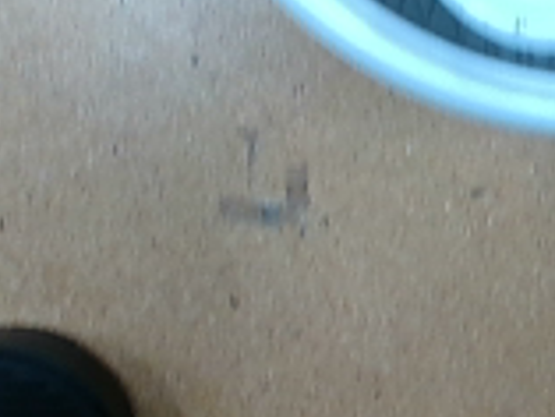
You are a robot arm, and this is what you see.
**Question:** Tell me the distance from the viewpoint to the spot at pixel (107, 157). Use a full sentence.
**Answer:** The z-distance from the camera to the spot at pixel (107, 157) is 54.3 centimeters.

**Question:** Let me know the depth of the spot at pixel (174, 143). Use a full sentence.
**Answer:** Measured from the camera, the spot at pixel (174, 143) is 53.7 centimeters away.

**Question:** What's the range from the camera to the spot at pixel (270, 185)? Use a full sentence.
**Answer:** The camera sees the spot at pixel (270, 185) at a depth of 53.6 centimeters.

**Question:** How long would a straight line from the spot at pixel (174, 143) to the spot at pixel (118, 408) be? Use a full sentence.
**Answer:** From the spot at pixel (174, 143) to the spot at pixel (118, 408) it is 13.5 centimeters.

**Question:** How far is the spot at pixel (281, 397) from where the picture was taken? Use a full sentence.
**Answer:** In camera coordinates, the spot at pixel (281, 397) has a depth of 56.1 centimeters.

